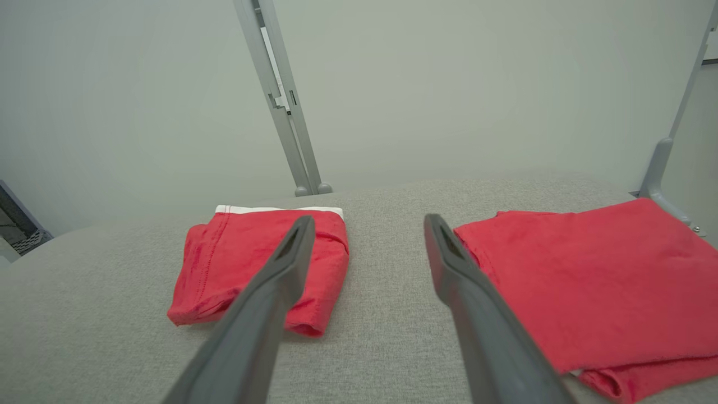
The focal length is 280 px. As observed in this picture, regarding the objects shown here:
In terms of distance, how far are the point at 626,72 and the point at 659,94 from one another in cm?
12.1

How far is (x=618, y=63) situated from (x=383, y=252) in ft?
2.490

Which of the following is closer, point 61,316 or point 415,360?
point 415,360

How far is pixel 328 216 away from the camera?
1.087 feet

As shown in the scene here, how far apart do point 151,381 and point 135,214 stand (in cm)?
88.2

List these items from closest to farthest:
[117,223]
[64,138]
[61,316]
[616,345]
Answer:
[616,345] < [61,316] < [117,223] < [64,138]

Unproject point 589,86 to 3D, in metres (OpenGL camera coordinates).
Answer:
(0.560, 0.276, -0.645)

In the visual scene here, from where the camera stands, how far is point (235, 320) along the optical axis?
65mm

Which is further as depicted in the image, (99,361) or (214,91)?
(214,91)

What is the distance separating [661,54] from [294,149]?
3.031 feet

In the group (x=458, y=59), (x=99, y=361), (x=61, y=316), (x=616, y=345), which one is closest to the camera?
(x=616, y=345)

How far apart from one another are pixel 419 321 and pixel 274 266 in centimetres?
19.0

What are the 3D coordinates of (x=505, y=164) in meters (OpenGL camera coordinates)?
(0.406, 0.101, -0.753)

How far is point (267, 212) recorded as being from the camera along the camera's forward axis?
32.8cm

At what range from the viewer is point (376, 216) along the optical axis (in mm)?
380

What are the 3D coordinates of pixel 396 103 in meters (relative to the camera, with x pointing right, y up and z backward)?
(0.097, 0.241, -0.683)

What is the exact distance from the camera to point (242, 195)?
0.841 metres

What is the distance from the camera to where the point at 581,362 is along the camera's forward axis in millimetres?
171

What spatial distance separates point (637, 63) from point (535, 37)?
267 millimetres

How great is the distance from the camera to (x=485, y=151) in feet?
2.422

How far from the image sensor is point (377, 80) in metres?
0.657

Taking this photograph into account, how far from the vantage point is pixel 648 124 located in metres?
0.685

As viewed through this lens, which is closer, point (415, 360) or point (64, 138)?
point (415, 360)
